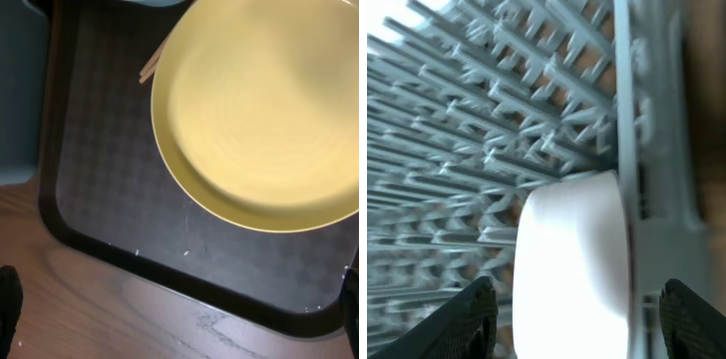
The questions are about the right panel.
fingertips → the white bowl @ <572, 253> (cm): 3.6
